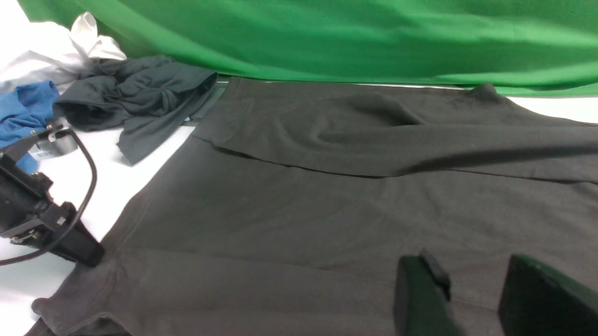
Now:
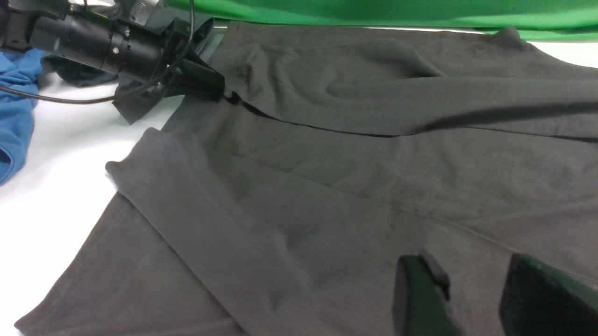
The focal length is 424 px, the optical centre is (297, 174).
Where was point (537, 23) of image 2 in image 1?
[511, 80]
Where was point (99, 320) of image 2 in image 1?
out of view
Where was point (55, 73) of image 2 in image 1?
[64, 119]
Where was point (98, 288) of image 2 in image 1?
[86, 319]
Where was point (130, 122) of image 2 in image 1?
[132, 162]
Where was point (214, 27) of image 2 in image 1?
[217, 81]
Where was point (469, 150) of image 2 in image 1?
[452, 190]
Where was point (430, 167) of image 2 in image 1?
[415, 205]
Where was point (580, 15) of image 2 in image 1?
[550, 72]
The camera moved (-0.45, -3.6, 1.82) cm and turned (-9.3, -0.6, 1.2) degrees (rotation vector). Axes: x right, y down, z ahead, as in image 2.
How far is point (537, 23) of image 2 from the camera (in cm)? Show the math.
In image 1: (511, 80)
Lens distortion: small
Without the rotation = (511, 80) rotated by (9.3, 0.6, -1.2) degrees = (525, -1)
Disparity in y = -1 - 23 = -24 px
Pixels from centre = -1 - 174 = -175 px
Depth = (focal length * move down - pixels from centre * move ahead) / disparity = (424 * (-3.6) - (-175) * 1.82) / (-24) = (-1526.4 - (-318.5)) / (-24) = -1207.9 / (-24) = 50.3 cm
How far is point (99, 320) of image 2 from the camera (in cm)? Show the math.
In image 1: out of view, so can't triangulate
Estimated depth ~ 40.5 cm
